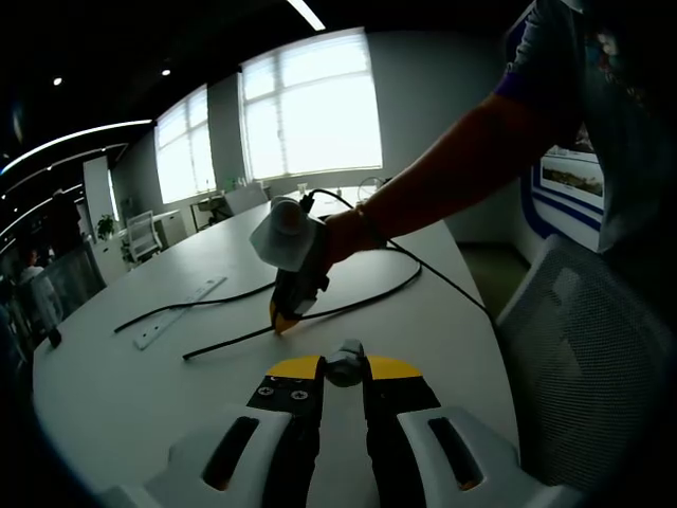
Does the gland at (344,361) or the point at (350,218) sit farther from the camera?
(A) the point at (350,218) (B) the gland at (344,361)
(A) the point at (350,218)
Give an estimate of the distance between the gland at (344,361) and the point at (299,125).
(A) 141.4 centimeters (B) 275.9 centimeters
(B) 275.9 centimeters
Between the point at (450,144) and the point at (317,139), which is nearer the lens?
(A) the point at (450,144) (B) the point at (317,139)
(A) the point at (450,144)
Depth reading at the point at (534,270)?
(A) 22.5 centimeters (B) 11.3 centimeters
(A) 22.5 centimeters
